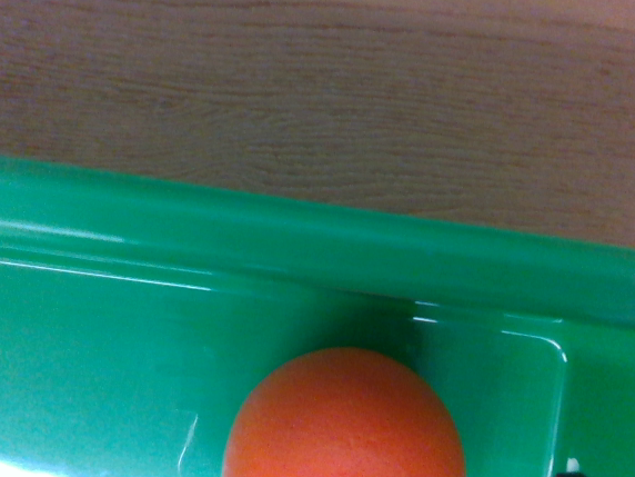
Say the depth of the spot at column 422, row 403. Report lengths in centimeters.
19.1 cm

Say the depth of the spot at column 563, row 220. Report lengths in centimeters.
24.2 cm

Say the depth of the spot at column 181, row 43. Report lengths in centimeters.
23.4 cm

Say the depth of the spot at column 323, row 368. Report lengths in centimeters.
19.5 cm

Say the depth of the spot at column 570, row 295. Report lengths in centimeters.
11.2 cm

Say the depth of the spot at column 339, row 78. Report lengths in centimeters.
23.6 cm

